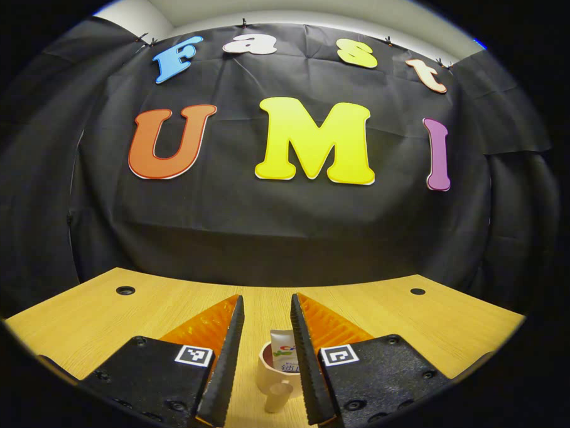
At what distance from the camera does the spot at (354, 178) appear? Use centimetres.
roughly 52.1 cm
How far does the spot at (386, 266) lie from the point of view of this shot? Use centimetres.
roughly 57.7 cm
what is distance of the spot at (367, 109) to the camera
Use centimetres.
roughly 52.1 cm
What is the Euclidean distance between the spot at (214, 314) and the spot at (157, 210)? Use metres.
roughly 0.497 m
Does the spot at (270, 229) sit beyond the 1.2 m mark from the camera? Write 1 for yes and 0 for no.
0
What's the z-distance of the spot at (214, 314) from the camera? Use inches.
roughly 4.1 in
